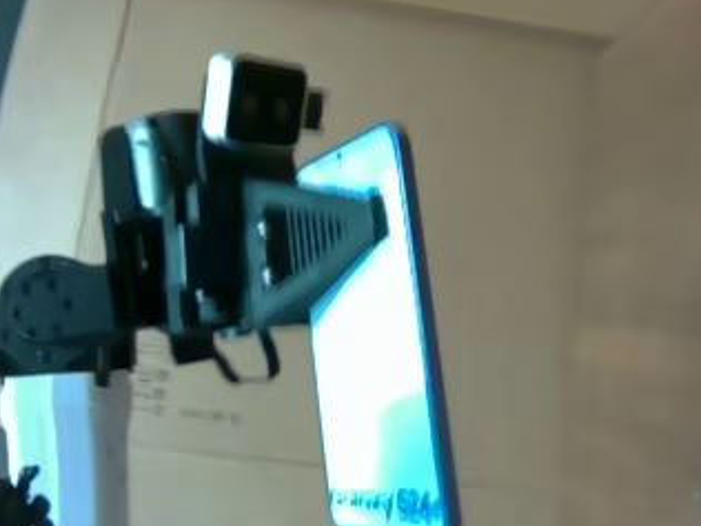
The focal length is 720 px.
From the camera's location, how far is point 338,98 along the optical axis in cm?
100.2

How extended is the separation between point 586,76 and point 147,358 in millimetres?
734

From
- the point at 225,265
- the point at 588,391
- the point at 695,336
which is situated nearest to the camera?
the point at 225,265

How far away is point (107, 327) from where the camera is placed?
384mm

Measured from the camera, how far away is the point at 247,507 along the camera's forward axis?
1.027m

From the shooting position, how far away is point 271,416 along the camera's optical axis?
1025 millimetres

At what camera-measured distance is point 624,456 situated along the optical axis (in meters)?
0.725

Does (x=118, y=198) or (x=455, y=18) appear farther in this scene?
(x=455, y=18)

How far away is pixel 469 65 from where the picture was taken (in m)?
1.004

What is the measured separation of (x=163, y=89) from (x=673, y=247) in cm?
67.8

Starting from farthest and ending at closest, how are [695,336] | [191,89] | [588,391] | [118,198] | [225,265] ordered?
[191,89], [588,391], [695,336], [118,198], [225,265]

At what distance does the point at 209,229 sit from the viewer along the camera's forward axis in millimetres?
323

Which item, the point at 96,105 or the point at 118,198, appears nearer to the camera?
the point at 118,198

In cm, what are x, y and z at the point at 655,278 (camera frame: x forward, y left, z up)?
(70.4, -30.5, -1.5)

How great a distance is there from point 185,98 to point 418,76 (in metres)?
0.322

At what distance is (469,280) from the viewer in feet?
3.348

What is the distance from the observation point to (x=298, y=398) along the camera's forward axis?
102.9 cm

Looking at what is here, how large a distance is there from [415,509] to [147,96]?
83.8 centimetres

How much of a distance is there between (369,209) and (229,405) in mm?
795

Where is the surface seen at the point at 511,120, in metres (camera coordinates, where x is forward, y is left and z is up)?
(1.013, -0.230, 0.203)

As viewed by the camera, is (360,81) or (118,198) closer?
(118,198)

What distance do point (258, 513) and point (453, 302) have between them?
40.6cm

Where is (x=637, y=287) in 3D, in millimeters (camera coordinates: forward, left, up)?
(744, -303, -26)
